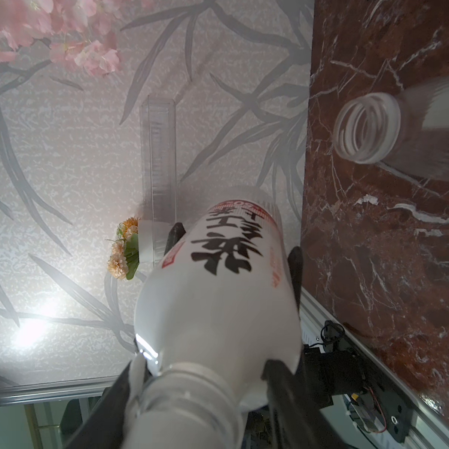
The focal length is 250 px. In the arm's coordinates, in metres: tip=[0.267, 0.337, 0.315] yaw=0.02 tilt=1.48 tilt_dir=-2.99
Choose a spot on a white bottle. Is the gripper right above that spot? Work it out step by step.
White bottle: pixel (216, 312)
Going straight down, the gripper lands at: (295, 362)
Offset right in the image ≈ -0.006 m
Offset up in the image ≈ 0.023 m
Image right, in the arm's axes = (cos(yaw), sin(yaw)) = (cos(0.02), sin(0.02)) = (1.000, 0.020)
Image up, in the arm's axes = (-sin(yaw), cos(yaw)) = (-0.020, 1.000)
Move = offset right * image right + offset up * image up = -0.006 * (1.000, 0.020) + 0.023 * (-0.020, 1.000) = (-0.006, 0.023) m
New position = tip + move = (0.267, 0.337) + (-0.006, 0.023) = (0.261, 0.360) m
Length of the move = sqrt((-0.006)^2 + 0.023^2) = 0.024 m
Lined up (within 0.02 m)? 0.024 >= 0.02, so no
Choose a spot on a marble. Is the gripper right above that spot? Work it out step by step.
Marble: pixel (418, 250)
Going straight down, the gripper lands at: (295, 362)
Offset right in the image ≈ -0.184 m (measured parallel to the ground, though from here the point appears right of the landing spot)
Offset up in the image ≈ -0.115 m (measured parallel to the ground, though from here the point appears above the landing spot)
Image right, in the arm's axes = (cos(yaw), sin(yaw)) = (cos(0.02), sin(0.02)) = (1.000, 0.020)
Image up, in the arm's axes = (-sin(yaw), cos(yaw)) = (-0.020, 1.000)
Move = offset right * image right + offset up * image up = -0.184 * (1.000, 0.020) + (-0.115) * (-0.020, 1.000) = (-0.182, -0.119) m
New position = tip + move = (0.267, 0.337) + (-0.182, -0.119) = (0.085, 0.218) m
Length of the move = sqrt((-0.182)^2 + (-0.119)^2) = 0.217 m
Lined up (within 0.02 m)? 0.217 >= 0.02, so no
